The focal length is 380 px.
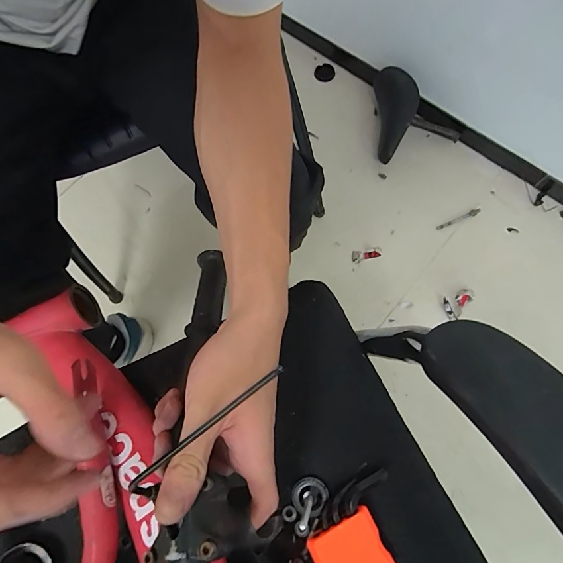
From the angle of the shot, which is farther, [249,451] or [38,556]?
[38,556]

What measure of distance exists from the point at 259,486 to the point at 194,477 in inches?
1.82

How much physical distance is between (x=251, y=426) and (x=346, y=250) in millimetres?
687

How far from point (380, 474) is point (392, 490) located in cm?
2.2

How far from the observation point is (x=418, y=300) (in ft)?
2.731

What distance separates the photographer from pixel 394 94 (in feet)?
2.931

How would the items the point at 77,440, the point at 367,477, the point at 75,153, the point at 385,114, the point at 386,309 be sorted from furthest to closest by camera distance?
the point at 385,114 → the point at 386,309 → the point at 75,153 → the point at 367,477 → the point at 77,440

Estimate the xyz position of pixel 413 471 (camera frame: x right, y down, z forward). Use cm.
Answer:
(11.5, 16.6, 32.7)

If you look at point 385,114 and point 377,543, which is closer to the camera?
point 377,543

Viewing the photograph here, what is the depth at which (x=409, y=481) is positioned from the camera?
0.322m

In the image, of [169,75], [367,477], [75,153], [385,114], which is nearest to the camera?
[367,477]

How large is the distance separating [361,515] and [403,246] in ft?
2.214

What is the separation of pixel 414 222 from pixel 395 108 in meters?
0.276

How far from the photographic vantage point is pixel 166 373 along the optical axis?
0.335m

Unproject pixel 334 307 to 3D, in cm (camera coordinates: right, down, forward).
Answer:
(5.4, 2.6, 38.4)

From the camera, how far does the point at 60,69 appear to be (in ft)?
1.367

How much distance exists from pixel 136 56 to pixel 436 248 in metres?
0.712

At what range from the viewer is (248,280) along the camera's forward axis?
0.826ft

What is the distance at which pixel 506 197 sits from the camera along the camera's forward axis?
893 mm

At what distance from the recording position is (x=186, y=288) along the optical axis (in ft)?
2.835

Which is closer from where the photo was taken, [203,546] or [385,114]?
[203,546]

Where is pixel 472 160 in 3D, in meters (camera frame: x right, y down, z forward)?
(0.469, -0.297, 0.924)

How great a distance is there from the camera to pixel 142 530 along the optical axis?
0.922 feet
